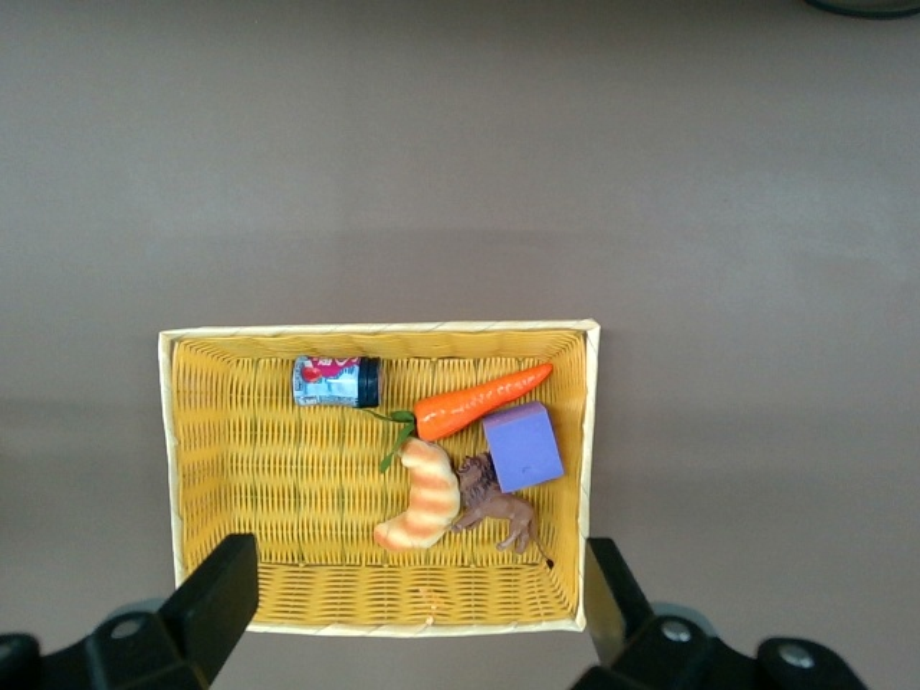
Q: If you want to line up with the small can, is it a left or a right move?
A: Left!
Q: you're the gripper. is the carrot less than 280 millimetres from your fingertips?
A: No
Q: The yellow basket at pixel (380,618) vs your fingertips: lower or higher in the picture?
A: In the picture, the yellow basket at pixel (380,618) appears lower than the fingertips.
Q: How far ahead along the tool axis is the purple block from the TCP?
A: Something like 333 millimetres.
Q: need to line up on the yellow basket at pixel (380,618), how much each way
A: Slide 65 millimetres left and 236 millimetres down.
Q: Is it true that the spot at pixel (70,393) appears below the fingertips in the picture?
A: No.
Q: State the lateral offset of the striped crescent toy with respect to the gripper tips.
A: 27 millimetres left or so.
